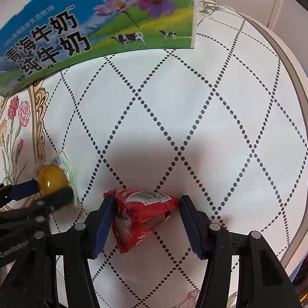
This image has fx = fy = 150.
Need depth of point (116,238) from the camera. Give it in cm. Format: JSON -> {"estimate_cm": 10.3}
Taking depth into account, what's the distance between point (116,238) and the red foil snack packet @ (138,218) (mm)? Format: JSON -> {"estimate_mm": 37}
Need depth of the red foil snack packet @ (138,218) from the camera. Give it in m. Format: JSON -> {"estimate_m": 0.089}
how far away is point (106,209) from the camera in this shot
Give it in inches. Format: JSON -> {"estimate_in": 3.6}
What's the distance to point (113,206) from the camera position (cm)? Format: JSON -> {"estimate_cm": 10.2}
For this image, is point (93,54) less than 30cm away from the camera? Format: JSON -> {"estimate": true}
